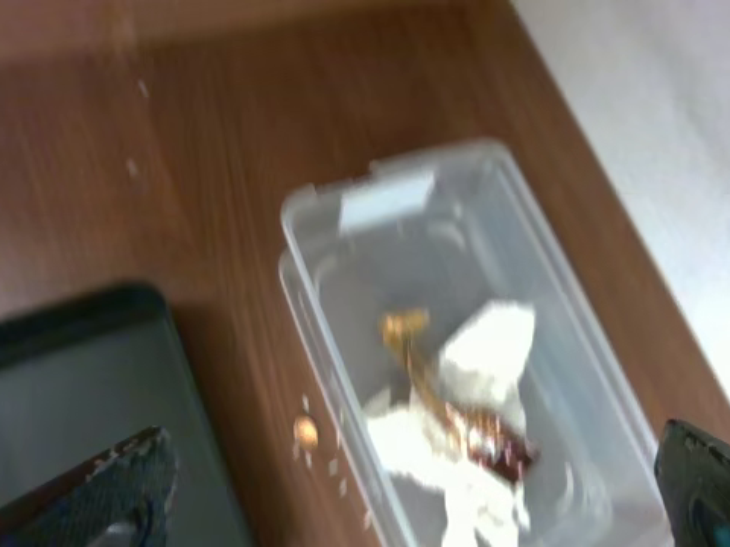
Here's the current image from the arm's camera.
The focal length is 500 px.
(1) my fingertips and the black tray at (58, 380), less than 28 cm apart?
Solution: no
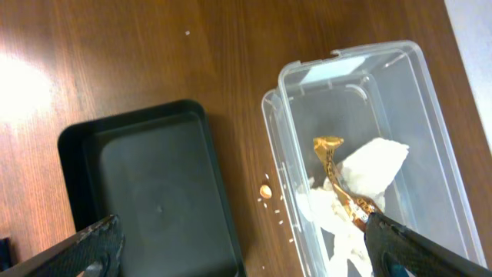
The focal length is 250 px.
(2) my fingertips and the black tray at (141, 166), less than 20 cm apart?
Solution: no
